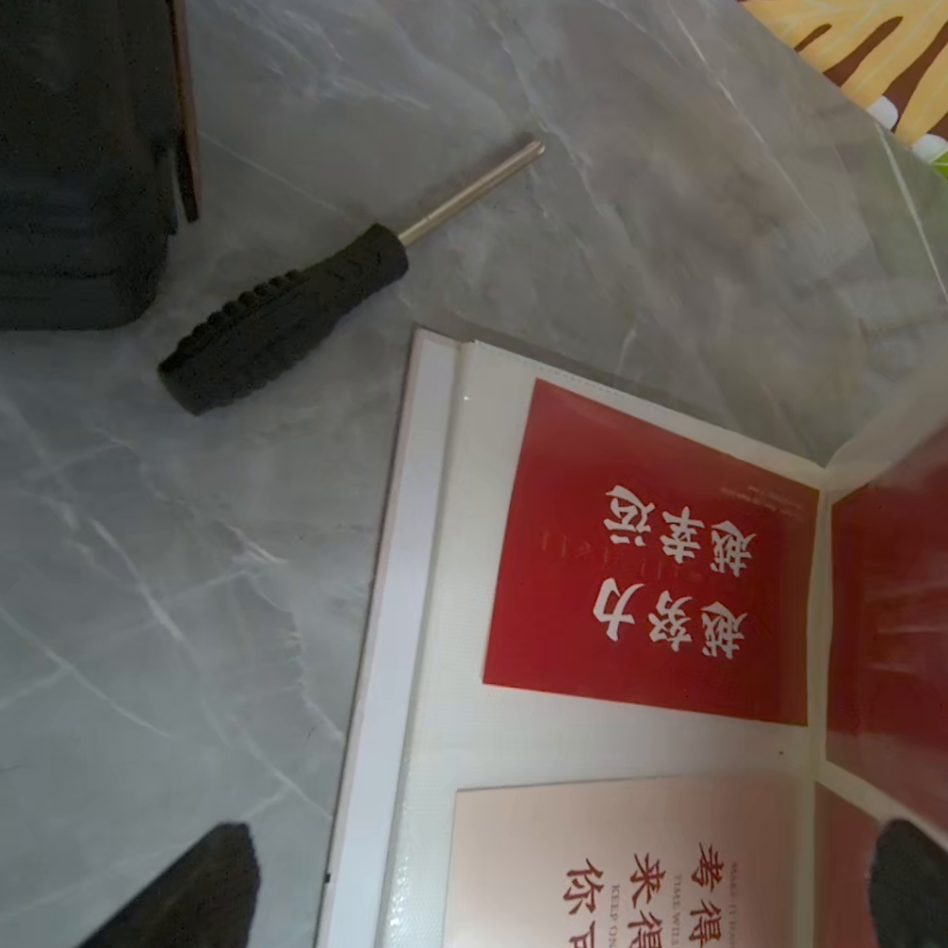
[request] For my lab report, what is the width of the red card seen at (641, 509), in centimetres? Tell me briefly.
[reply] 9.6 cm or so.
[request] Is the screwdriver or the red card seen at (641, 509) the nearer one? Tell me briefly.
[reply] The screwdriver is in front.
